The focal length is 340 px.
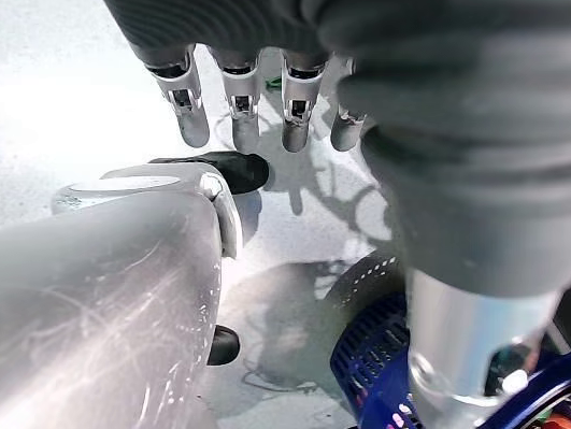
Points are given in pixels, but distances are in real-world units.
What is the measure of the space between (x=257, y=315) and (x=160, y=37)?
0.600m

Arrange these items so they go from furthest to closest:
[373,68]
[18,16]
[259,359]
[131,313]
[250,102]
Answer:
[259,359] > [18,16] > [250,102] > [131,313] > [373,68]

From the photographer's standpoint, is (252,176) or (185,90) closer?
(185,90)

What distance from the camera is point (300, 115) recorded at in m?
0.177

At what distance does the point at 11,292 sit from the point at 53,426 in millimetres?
40

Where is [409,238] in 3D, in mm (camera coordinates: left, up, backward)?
(-24, -5, -67)

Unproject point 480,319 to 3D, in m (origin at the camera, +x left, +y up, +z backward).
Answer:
(-0.035, -0.019, -0.063)

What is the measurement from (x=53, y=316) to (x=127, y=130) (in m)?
0.502

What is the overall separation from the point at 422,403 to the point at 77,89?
1.946 feet

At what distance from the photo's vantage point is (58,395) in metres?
0.079

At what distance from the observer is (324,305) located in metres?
0.654

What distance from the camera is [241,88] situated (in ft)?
0.523

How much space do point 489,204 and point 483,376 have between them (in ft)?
0.129

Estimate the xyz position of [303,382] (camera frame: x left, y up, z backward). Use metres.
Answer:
(-0.037, -0.347, -0.684)

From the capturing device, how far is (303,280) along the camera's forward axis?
2.080 feet

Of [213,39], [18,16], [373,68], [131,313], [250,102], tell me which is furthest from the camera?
[18,16]

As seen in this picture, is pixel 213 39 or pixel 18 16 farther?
pixel 18 16

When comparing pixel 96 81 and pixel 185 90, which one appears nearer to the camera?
pixel 185 90

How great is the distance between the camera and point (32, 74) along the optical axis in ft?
1.598

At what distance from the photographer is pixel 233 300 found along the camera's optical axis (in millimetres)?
614

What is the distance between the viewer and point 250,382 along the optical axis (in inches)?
25.87

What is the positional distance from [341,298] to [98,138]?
0.513 m

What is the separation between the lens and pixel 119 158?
53.5 cm
